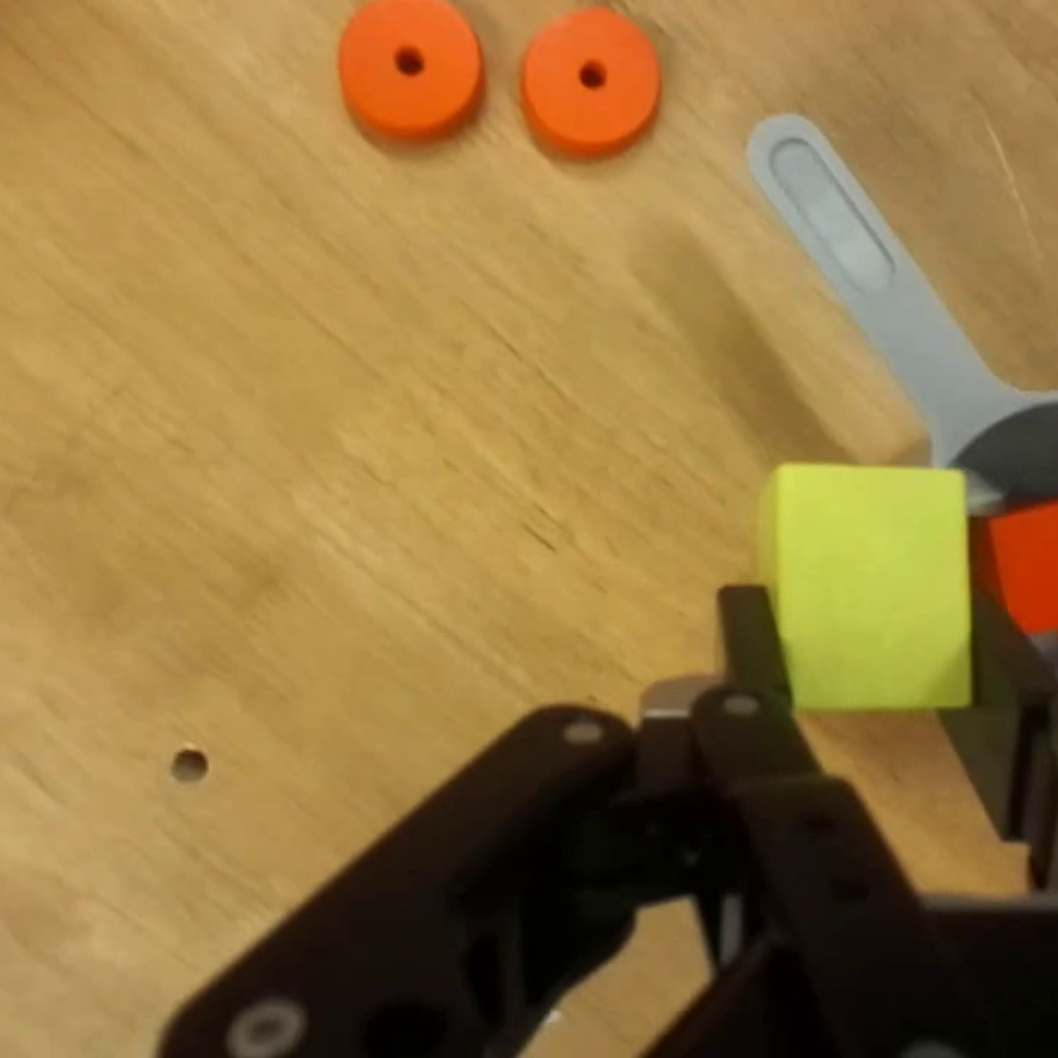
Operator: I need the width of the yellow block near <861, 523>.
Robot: About 0.028 meters
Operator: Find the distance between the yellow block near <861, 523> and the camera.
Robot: About 0.148 meters
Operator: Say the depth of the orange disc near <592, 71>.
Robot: About 0.285 meters
